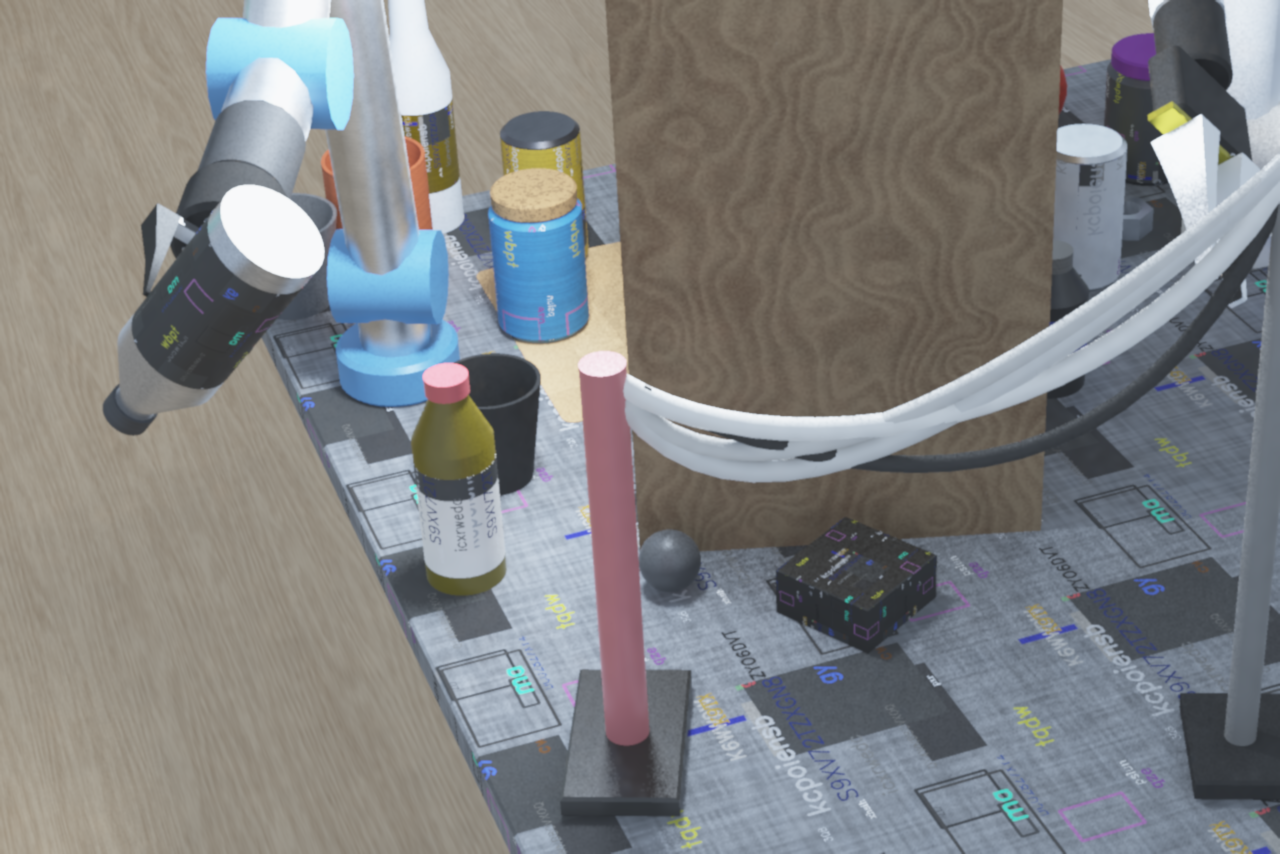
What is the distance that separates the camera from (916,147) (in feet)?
5.30

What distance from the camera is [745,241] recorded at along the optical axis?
5.405ft

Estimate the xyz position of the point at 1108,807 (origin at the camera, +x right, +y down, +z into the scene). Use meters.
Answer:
(0.283, 0.230, 1.534)

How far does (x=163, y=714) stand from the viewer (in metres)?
2.67

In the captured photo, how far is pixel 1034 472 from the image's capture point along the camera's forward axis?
69.01 inches

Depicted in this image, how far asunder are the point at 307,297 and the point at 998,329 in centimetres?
63.8

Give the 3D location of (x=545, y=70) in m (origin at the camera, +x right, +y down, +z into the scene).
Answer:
(-0.148, -0.558, 3.978)

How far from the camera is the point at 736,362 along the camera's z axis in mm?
1697

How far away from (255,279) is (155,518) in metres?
1.64

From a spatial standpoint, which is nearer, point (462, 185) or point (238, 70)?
point (238, 70)

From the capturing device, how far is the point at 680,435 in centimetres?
146.7

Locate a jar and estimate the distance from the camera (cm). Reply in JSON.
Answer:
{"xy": [538, 255], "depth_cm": 198.0}

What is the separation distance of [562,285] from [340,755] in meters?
0.79

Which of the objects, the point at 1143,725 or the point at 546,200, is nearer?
the point at 1143,725

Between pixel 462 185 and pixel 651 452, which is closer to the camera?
pixel 651 452

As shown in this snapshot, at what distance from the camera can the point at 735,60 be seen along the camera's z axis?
1.58m

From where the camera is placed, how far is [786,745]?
1.60m

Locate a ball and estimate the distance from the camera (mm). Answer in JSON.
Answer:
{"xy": [669, 560], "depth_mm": 1714}

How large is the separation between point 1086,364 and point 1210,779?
11.27 inches
